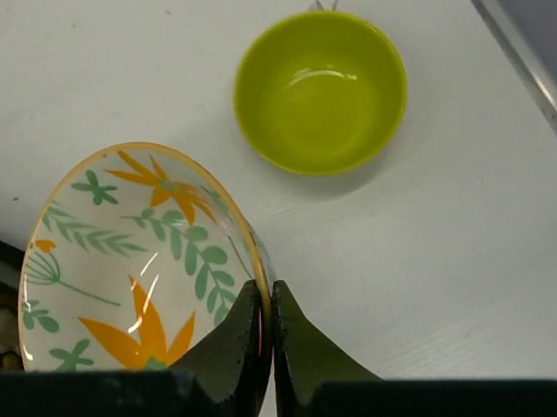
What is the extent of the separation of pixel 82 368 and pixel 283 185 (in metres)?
0.205

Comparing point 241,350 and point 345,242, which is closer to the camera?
point 241,350

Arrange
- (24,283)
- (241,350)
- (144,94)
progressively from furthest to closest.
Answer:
(144,94), (24,283), (241,350)

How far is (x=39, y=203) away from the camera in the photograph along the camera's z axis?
1.239ft

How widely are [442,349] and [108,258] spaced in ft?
0.782

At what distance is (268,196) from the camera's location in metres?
0.358

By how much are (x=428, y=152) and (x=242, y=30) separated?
0.572 feet

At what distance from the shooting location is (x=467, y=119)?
1.152 feet

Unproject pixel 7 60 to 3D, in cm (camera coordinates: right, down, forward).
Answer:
(-23.1, -12.6, 40.1)

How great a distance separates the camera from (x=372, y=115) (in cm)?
34.6

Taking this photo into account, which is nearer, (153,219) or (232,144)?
(153,219)

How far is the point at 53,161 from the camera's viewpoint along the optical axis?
0.382m

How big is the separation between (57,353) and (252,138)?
18.5 cm

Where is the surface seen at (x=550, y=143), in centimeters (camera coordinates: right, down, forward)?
(19.6, -4.7, 34.2)

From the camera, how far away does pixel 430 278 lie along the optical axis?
0.337m

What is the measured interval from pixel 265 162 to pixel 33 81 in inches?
8.33

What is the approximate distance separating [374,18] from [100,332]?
303mm

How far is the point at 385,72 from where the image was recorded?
335 mm

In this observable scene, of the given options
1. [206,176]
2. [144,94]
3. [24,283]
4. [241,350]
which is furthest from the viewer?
[144,94]

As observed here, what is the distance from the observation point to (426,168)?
349 mm

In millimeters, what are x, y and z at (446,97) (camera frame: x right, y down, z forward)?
(125, -82, 355)

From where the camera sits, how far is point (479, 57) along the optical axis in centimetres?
35.8
